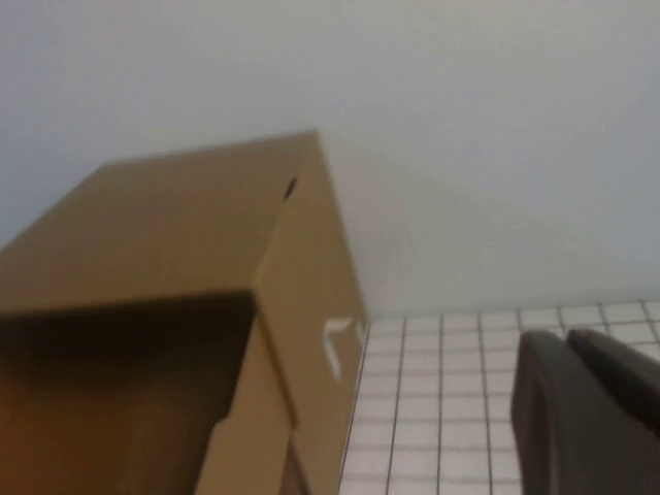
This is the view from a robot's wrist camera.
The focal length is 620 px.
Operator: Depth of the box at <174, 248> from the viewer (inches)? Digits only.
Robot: 20.9
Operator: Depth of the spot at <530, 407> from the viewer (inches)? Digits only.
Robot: 4.1
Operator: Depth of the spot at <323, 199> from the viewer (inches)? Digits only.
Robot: 25.7
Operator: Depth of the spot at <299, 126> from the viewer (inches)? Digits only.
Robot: 27.0
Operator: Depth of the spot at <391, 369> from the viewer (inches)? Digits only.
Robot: 29.0
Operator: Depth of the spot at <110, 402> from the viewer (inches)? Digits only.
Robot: 25.3
